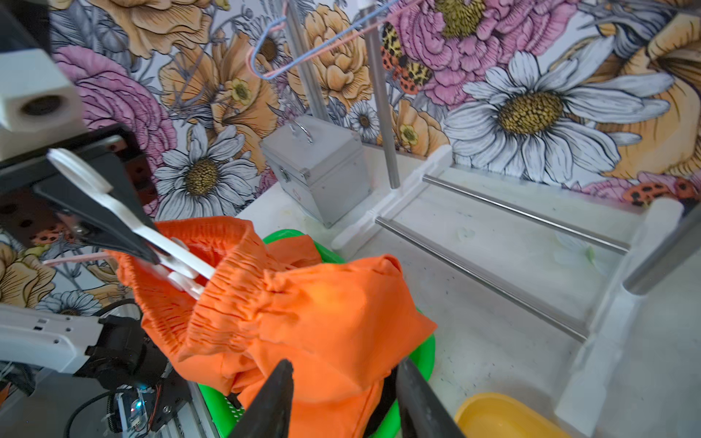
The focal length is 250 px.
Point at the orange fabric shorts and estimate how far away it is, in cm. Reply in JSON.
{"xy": [334, 318], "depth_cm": 15.6}
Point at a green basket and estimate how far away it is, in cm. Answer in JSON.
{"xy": [225, 414], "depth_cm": 32.1}
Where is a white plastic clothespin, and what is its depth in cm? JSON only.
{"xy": [62, 158], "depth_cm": 15.1}
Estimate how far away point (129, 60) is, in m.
0.524
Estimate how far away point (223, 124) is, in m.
0.693
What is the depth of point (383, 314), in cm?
17.1
